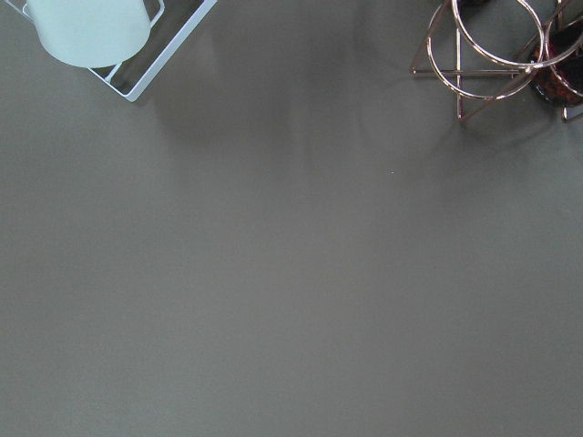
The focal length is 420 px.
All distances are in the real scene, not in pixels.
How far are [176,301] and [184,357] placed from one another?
0.05 m

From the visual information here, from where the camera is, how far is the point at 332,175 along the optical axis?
1.224ft

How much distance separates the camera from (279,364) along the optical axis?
36.6cm

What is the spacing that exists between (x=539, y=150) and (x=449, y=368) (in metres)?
0.20

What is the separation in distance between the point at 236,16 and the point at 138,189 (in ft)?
0.59

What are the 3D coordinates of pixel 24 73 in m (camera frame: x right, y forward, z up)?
(-0.249, 0.392, 0.137)

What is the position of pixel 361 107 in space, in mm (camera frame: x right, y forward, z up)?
(61, 375, 100)

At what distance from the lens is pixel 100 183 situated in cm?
38.2

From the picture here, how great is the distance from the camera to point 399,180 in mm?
370

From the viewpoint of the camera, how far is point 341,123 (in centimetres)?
37.5

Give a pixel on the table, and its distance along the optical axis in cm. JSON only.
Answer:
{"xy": [274, 274], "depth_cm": 37.0}

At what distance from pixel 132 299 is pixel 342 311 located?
18.5cm

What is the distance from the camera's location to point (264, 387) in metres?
0.36

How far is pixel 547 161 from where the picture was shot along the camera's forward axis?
0.37 meters

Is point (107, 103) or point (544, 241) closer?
point (544, 241)

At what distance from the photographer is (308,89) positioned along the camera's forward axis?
0.38 m

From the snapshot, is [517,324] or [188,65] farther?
[188,65]
